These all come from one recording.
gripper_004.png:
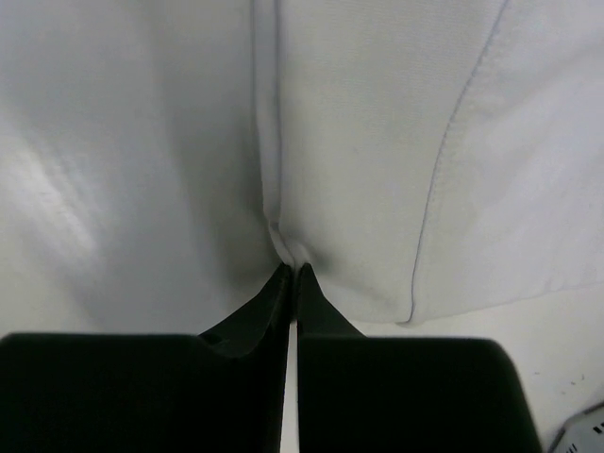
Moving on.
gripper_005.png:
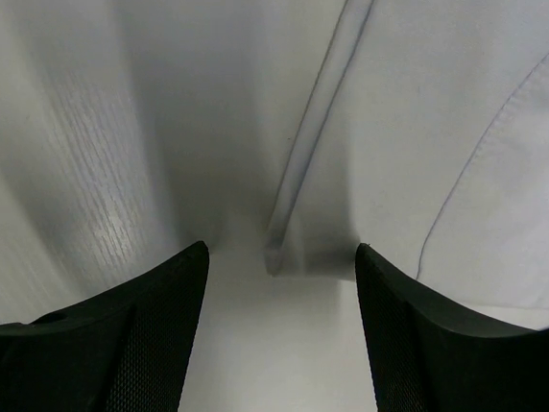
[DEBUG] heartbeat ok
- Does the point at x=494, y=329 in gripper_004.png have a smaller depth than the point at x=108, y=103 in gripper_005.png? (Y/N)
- N.
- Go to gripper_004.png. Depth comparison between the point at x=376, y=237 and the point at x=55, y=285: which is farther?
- The point at x=376, y=237.
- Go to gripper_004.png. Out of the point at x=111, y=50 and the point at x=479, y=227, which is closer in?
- The point at x=111, y=50.
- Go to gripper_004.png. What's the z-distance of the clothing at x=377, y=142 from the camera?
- 136 mm.
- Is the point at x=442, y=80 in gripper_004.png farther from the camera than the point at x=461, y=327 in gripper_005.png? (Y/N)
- Y.
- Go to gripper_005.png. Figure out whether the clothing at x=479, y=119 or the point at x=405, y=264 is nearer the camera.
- The clothing at x=479, y=119.
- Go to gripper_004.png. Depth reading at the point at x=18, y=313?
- 123 mm.
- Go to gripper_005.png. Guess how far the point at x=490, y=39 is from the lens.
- 120 mm.
